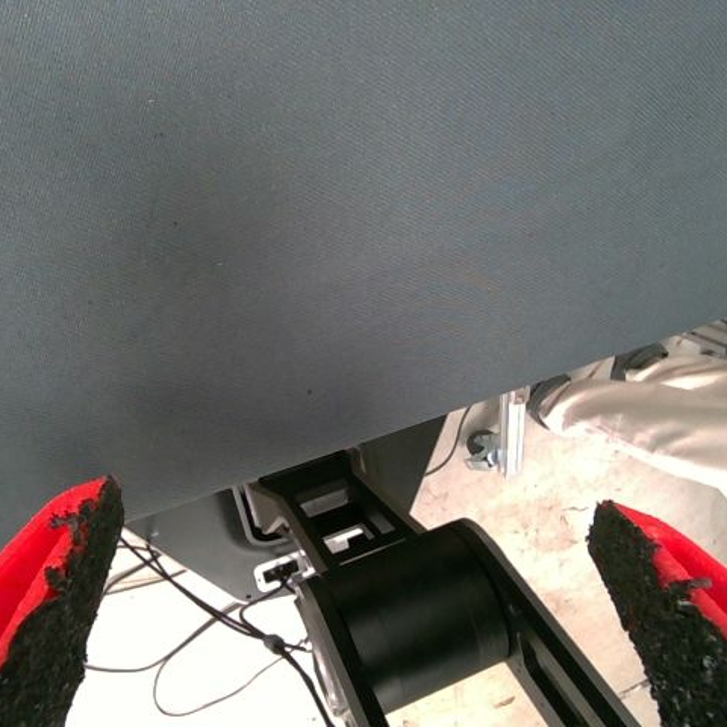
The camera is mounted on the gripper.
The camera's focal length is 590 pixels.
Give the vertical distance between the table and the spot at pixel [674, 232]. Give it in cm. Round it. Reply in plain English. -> The spot at pixel [674, 232] is 0 centimetres above the table.
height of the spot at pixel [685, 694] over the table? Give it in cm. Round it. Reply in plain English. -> Measured up from the table, the spot at pixel [685, 694] is at 14 centimetres.
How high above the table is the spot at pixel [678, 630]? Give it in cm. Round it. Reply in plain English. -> Measured up from the table, the spot at pixel [678, 630] is at 13 centimetres.
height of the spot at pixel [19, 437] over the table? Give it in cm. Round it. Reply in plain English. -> The spot at pixel [19, 437] is 0 centimetres above the table.
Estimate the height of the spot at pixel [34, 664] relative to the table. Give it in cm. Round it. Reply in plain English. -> The spot at pixel [34, 664] is 11 centimetres above the table.
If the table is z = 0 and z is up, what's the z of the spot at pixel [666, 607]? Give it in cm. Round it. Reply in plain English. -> Measured up from the table, the spot at pixel [666, 607] is at 13 centimetres.
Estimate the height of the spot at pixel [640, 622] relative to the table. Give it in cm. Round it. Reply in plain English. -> The spot at pixel [640, 622] is 12 centimetres above the table.
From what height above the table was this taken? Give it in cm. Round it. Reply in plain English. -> The camera is 17 centimetres above the table.
